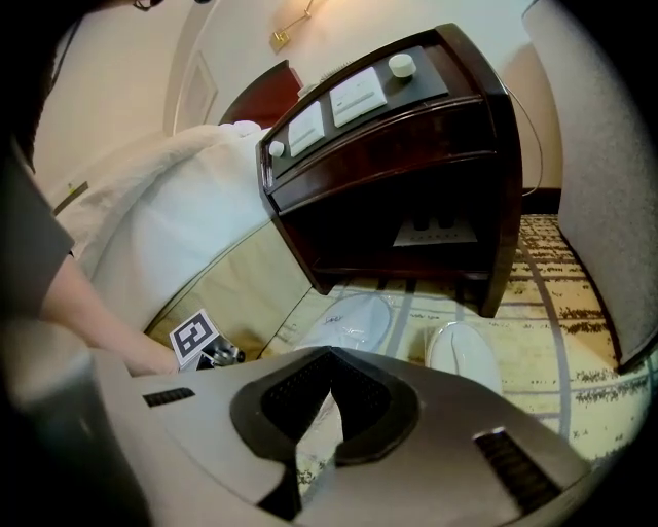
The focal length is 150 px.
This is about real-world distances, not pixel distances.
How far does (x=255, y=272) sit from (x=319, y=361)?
1.259 feet

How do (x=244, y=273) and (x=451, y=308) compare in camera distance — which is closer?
(x=451, y=308)

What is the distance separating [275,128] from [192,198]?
0.850 ft

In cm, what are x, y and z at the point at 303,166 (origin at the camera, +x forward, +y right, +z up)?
(26.8, -4.9, 19.6)

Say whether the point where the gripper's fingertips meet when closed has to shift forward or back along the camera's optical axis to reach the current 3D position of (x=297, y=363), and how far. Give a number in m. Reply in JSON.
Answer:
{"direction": "back", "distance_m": 0.033}

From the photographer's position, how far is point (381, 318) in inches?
14.32

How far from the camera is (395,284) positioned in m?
0.431

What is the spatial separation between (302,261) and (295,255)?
0.136 feet

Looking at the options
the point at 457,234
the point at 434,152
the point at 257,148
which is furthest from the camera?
the point at 257,148

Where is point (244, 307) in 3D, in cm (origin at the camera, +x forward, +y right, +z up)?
(38.5, -23.0, -10.8)

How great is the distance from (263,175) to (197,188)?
0.551ft

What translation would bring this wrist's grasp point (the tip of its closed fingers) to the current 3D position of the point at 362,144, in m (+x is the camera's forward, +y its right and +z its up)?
(0.087, 0.057, 0.235)

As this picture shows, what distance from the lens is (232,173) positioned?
0.342 m

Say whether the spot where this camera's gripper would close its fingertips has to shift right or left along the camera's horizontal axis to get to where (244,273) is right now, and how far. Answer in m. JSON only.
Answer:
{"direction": "left", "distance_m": 0.220}

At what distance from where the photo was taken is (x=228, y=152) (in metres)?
0.326

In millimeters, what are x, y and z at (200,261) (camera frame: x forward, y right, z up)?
(305, -300, 13)

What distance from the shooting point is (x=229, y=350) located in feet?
0.620

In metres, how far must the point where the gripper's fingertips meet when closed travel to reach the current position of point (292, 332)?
0.390

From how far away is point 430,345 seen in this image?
0.215 meters

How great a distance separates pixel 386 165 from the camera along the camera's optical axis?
0.197m

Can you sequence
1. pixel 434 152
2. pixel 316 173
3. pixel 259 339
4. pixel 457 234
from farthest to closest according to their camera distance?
pixel 259 339, pixel 457 234, pixel 316 173, pixel 434 152

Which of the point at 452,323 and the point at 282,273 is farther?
the point at 282,273

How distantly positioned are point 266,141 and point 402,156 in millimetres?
359

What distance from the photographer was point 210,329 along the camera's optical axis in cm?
16.6

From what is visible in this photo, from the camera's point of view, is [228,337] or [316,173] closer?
[316,173]

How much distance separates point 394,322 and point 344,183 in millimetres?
316

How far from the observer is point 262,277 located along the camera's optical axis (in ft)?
1.407
